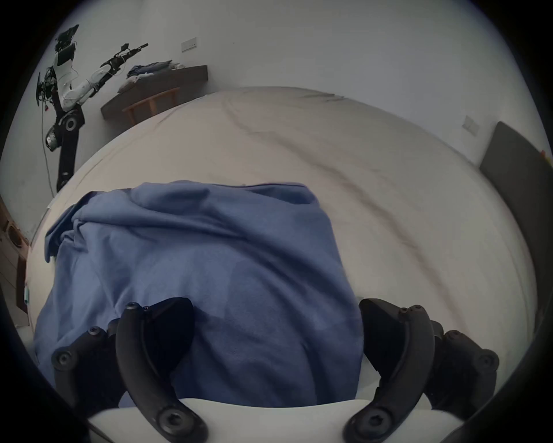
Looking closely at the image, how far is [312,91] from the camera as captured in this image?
2.406 ft

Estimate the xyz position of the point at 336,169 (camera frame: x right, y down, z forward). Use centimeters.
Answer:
(7.3, -6.4, 18.4)

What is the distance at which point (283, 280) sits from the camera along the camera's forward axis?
90 mm

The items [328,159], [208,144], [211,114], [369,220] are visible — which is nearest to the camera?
[369,220]

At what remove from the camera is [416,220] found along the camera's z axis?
0.444 ft

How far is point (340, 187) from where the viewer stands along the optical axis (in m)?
0.160

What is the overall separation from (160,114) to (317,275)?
81.6 cm

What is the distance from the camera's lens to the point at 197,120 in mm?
322

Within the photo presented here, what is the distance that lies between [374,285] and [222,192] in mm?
124

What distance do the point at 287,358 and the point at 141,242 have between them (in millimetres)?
131

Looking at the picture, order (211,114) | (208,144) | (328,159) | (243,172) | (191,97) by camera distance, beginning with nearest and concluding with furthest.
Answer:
(243,172), (328,159), (208,144), (211,114), (191,97)

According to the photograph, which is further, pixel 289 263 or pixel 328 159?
pixel 328 159

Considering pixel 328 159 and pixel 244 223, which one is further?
pixel 328 159

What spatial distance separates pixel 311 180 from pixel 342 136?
6.92 inches

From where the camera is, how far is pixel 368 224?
5.08 inches

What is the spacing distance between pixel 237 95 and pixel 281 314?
31.72 inches

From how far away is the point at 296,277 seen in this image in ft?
0.292

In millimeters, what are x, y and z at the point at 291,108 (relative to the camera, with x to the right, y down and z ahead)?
(43, -328, 397)

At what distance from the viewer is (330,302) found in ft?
0.260

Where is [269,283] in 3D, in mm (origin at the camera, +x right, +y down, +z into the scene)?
(-4, 35, 89)

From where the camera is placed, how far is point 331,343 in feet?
0.216

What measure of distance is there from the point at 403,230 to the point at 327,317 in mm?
114
